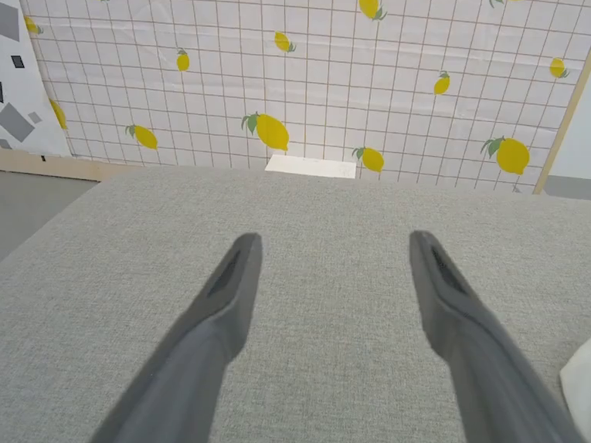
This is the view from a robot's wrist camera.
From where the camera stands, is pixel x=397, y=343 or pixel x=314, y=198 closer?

Should be pixel x=397, y=343.

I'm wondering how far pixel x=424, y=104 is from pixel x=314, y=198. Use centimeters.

It comes to 58.3 centimeters.

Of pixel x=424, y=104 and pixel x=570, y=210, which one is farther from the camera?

Looks like pixel x=424, y=104.

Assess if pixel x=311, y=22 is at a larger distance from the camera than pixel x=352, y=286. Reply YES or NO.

YES

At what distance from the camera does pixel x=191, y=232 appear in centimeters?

Its depth is about 36.4 centimeters.

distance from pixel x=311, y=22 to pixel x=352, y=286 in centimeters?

Close to 69.9 centimeters.

